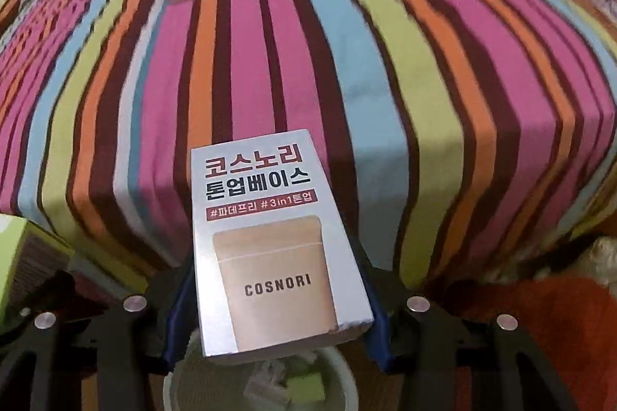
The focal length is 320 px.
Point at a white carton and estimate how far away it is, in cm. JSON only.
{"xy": [279, 282], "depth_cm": 8.4}
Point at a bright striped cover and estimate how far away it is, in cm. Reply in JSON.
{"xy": [479, 113], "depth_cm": 16.0}
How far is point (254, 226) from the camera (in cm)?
9.4
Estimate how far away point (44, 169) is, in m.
0.202
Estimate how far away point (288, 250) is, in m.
0.089
